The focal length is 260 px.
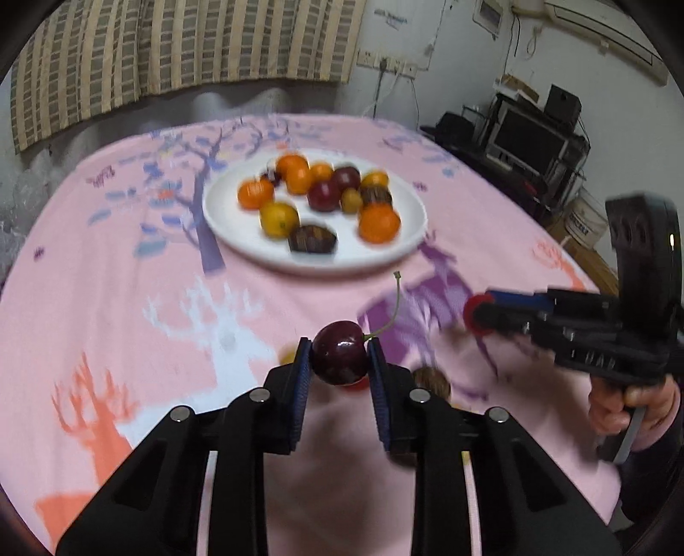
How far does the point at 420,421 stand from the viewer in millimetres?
70

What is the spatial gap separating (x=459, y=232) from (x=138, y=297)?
38.5 cm

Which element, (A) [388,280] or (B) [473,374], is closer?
(B) [473,374]

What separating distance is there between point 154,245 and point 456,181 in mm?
504

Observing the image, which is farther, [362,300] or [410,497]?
[362,300]

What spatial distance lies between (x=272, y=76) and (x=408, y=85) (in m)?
0.68

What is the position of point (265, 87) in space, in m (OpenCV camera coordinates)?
(-0.287, -0.762, 0.796)

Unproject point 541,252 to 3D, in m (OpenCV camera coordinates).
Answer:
(0.335, -0.049, 0.339)

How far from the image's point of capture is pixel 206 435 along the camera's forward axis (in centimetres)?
6.4

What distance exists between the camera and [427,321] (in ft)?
0.73

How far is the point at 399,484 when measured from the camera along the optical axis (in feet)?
0.42

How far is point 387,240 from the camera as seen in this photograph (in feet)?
0.85

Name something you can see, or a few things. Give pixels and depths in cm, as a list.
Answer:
- brown fruit (432, 381): 15.8 cm
- dark cherry (339, 358): 10.5 cm
- white plate (385, 257): 21.7 cm

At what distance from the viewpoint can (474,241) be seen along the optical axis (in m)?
0.33

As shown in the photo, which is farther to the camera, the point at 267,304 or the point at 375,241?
the point at 375,241

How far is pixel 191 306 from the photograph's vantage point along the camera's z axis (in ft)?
0.63

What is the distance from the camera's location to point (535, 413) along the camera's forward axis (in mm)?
165

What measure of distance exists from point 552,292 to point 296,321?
0.21 metres
